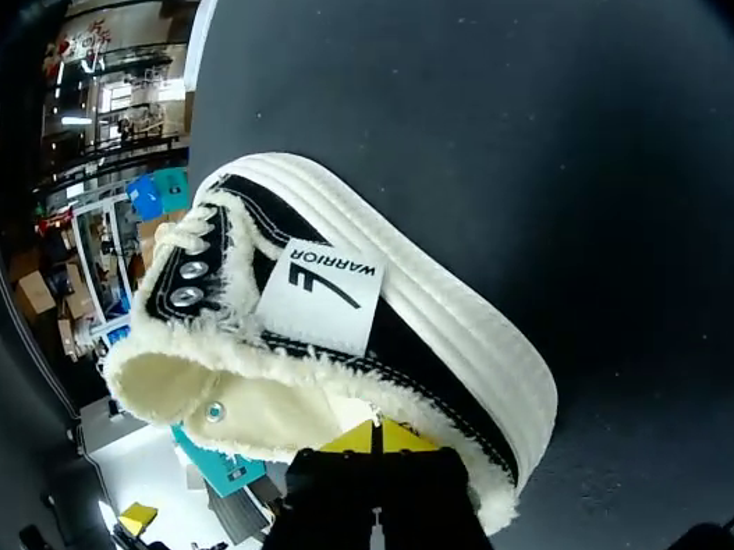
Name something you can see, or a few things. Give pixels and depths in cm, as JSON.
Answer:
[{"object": "white square label", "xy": [319, 293], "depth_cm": 8.8}, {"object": "black canvas shoe", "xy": [422, 350], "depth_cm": 8.2}]

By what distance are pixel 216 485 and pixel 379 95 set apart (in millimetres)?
718

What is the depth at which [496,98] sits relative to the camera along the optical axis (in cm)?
8.1

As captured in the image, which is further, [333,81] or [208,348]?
[333,81]

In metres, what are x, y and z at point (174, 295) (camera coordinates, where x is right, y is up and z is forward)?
(-0.061, -0.005, 0.079)

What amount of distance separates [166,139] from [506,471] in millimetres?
3280

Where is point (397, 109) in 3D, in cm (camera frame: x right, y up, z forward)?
(1.3, 7.1, 11.1)

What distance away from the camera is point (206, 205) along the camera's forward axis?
0.14 meters

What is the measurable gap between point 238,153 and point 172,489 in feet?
11.69

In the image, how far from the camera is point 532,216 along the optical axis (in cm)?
8.4

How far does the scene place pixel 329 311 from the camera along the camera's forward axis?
0.279 feet

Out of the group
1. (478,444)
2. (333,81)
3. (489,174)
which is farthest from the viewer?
(333,81)

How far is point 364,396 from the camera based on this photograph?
0.07 meters

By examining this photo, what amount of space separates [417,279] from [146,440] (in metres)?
3.93

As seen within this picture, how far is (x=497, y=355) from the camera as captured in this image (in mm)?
84

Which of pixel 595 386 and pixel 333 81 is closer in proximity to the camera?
pixel 595 386

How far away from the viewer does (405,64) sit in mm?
101

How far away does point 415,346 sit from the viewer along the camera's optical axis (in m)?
0.08
